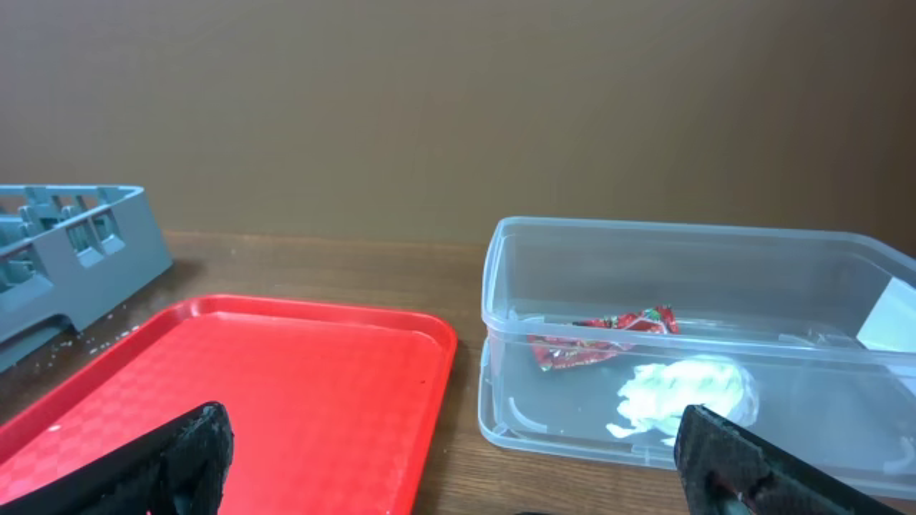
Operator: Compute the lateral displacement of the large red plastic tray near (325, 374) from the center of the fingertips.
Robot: Looks like 0.111 metres to the left.
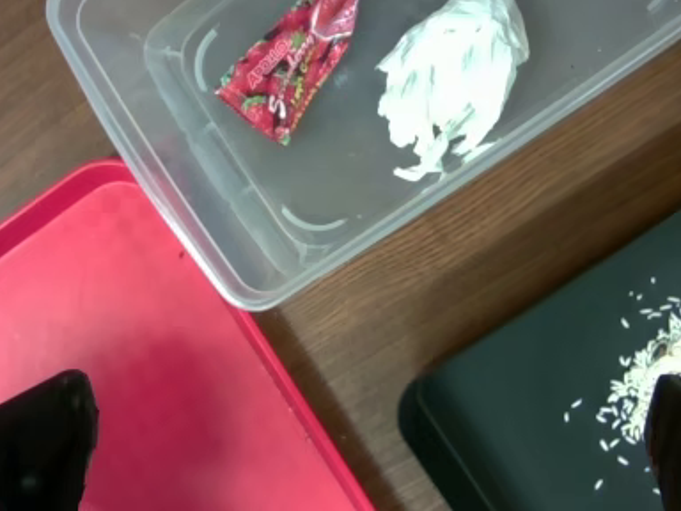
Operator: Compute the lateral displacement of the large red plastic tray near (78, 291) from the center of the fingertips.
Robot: Looks like 0.192 metres to the left.
